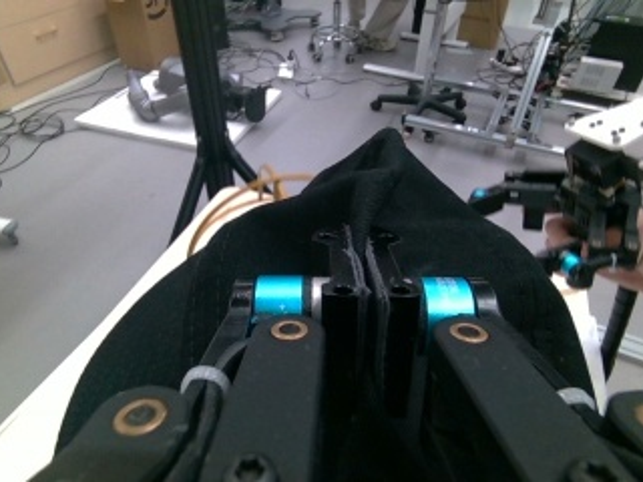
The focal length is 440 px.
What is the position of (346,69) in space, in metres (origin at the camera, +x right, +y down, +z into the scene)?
(0.159, -1.091, 2.770)

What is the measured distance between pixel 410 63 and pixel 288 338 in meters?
3.07

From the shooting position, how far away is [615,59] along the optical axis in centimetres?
234.2

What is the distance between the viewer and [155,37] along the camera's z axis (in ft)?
8.45

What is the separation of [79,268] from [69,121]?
1.16 m

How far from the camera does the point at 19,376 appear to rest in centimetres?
116.4

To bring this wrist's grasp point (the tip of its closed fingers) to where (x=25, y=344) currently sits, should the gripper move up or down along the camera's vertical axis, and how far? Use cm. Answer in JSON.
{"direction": "down", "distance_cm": 29.4}

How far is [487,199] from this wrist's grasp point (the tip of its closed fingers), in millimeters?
334

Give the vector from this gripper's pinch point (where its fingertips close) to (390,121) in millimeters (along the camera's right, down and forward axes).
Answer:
(350, -624, 2143)

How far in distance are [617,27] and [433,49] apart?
0.99m

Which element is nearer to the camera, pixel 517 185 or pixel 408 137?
pixel 517 185

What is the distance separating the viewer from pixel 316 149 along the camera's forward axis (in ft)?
6.67

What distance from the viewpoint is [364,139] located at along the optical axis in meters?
2.12

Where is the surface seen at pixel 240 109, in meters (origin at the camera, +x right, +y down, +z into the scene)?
(-0.402, -0.650, 2.144)

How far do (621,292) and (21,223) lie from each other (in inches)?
74.21

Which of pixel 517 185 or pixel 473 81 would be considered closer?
pixel 517 185

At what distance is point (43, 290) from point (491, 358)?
1628 millimetres

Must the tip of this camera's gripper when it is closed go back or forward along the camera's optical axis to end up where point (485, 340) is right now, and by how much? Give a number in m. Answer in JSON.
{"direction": "back", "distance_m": 0.044}

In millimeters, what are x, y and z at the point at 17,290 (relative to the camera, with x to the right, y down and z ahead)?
(-994, 161, 1392)

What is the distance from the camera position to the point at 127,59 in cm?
272.0

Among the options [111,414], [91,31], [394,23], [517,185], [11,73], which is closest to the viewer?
[111,414]

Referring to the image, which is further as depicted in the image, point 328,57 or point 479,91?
point 328,57

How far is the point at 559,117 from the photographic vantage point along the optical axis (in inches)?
91.47

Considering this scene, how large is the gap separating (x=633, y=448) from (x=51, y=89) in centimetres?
310.9

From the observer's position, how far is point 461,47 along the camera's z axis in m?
3.09

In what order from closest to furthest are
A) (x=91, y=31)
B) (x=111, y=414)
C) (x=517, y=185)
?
(x=111, y=414)
(x=517, y=185)
(x=91, y=31)

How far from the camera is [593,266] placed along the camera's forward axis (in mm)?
324
